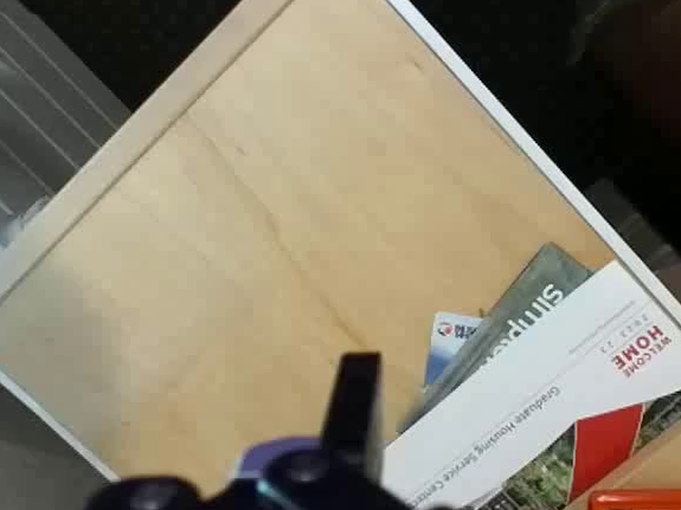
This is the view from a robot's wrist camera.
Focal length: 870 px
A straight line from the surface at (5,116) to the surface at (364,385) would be 32 inches long.
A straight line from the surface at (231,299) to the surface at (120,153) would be 4 inches long.
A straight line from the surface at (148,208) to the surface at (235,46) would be 4 inches long.
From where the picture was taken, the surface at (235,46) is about 20 inches away.
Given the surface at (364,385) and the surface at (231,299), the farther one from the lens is the surface at (231,299).
